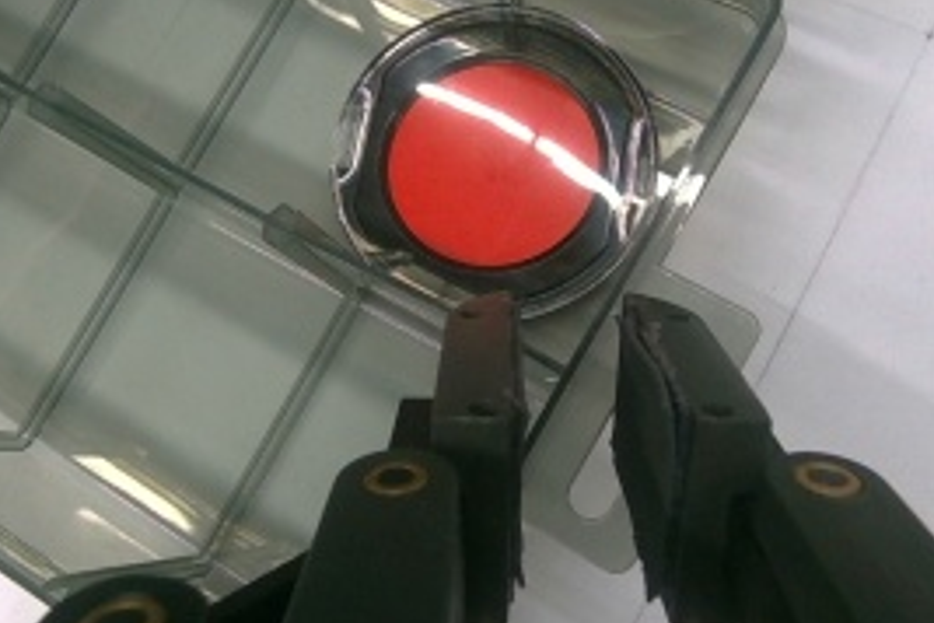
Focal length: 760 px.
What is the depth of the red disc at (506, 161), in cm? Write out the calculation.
True span ≈ 3.8 cm
Opposite edges: (394, 199), (593, 132)
Span in pixels = √((593 − 394)² + (199 − 132)²) = 210 px
Distance from the camera = focal length × true span ÷ span in pixels = 760 × 3.8 ÷ 210 = 13.8 cm
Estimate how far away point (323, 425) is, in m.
0.146
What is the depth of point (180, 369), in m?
0.154
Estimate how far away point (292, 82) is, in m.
0.161
